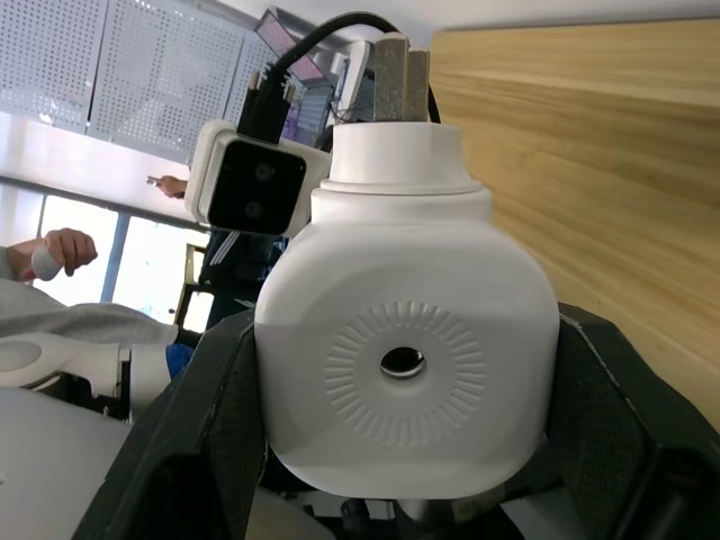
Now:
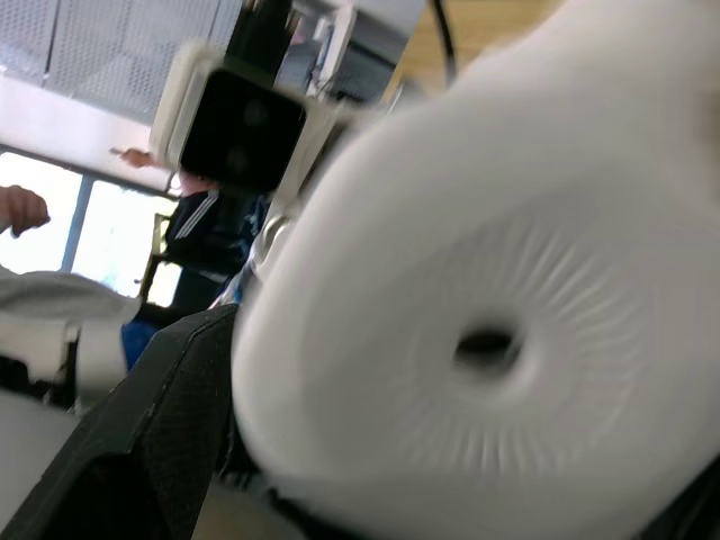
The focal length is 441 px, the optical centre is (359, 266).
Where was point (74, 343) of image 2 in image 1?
[127, 362]
